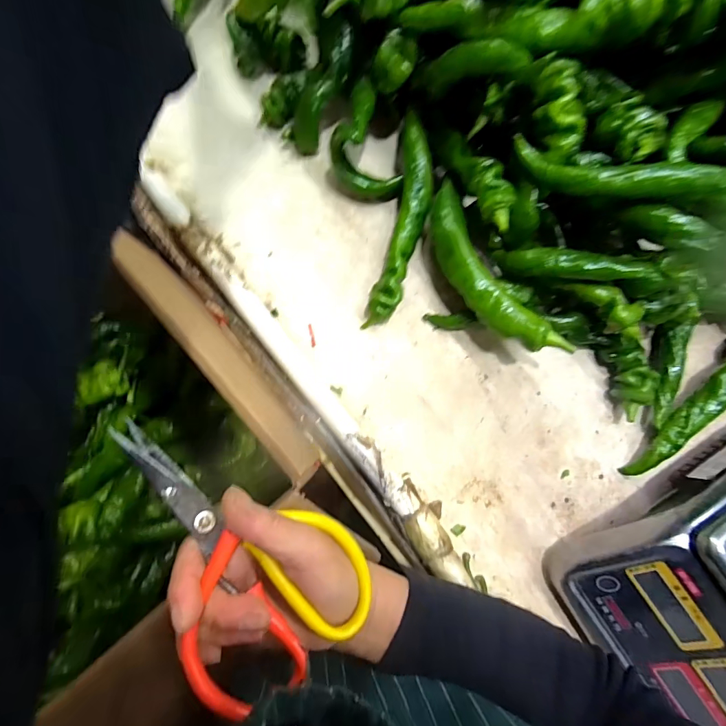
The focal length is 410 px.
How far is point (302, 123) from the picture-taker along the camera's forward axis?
1.415 feet

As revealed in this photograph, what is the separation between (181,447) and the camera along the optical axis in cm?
47.4

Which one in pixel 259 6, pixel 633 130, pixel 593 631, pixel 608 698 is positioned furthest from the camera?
pixel 259 6

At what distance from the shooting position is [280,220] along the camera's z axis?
46.3cm

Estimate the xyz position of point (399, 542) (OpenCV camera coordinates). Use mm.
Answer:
(36, 177, 407)

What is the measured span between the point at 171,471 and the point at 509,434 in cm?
32.4

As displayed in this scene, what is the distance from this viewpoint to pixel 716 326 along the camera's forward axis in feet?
1.43

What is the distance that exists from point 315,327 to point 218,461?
0.20 metres

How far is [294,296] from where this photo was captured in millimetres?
450

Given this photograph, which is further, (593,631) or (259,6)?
(259,6)

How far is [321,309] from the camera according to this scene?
0.45 meters

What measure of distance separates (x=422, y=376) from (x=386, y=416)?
2.25 inches

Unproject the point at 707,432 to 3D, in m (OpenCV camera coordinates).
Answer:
(0.354, 0.071, 0.425)

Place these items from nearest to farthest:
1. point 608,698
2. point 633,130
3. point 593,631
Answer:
1. point 608,698
2. point 633,130
3. point 593,631

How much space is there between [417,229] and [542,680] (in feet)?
1.25

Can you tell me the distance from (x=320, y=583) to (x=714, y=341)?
1.530 feet

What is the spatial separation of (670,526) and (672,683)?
0.14 metres

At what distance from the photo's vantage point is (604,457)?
1.380ft

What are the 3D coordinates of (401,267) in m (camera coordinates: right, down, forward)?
(0.039, -0.096, 0.418)

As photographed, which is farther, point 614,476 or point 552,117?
point 614,476

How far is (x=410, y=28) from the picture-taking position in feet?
1.17

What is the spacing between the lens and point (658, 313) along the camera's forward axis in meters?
0.39

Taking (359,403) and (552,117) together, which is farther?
(359,403)
